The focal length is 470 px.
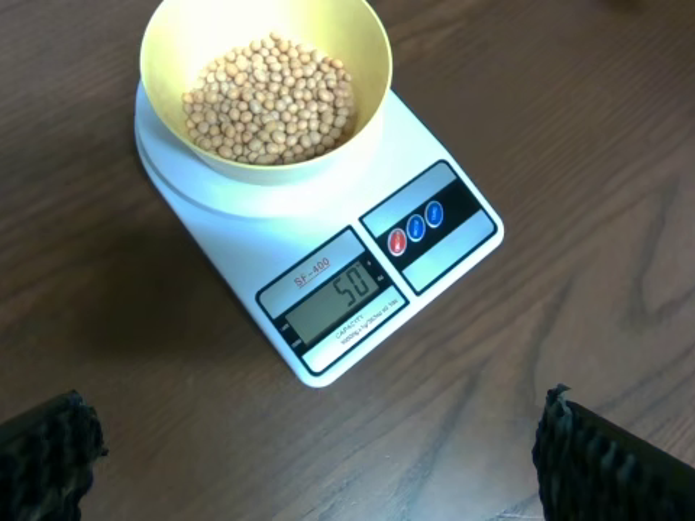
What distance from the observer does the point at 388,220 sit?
0.891ft

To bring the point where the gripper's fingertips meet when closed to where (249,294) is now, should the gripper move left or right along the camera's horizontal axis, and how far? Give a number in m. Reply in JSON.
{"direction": "left", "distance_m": 0.046}

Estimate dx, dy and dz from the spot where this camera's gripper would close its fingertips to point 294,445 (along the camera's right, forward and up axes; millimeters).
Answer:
(-22, 154, -64)

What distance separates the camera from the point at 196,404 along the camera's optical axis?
24.8 cm

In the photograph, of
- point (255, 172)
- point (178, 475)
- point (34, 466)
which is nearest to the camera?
point (34, 466)

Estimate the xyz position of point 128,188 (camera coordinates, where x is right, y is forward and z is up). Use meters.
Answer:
(-0.134, 0.279, 0.044)

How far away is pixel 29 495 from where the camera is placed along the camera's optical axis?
0.077 m

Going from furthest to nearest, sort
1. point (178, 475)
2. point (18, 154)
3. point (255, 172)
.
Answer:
point (18, 154) → point (178, 475) → point (255, 172)

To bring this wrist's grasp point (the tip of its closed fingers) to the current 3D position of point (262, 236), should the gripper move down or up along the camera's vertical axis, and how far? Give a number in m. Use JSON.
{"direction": "up", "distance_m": 0.047}

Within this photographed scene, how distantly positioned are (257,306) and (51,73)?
21.3 centimetres

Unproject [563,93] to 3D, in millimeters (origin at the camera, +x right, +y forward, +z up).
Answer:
(153, 340, 118)

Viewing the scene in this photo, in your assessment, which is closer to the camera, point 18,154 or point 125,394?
point 125,394

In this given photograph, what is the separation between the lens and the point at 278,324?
0.810 ft

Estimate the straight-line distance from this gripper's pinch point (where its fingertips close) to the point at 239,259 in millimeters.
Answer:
169

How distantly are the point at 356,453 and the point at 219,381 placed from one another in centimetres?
8.4

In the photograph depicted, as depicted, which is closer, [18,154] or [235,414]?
[235,414]

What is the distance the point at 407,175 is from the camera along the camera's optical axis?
0.280 m

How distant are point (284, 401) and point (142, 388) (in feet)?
0.251

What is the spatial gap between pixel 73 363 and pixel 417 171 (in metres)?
0.222

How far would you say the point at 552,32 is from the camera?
35.6 centimetres

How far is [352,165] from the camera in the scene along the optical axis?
0.263 metres

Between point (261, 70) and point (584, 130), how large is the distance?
0.736 ft

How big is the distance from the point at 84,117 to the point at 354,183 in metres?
0.178

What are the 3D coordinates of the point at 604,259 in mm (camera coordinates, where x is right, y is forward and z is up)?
(162, 304, 0)

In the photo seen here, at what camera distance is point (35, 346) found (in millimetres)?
246

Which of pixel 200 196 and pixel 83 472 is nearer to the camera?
pixel 83 472

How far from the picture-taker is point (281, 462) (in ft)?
0.804
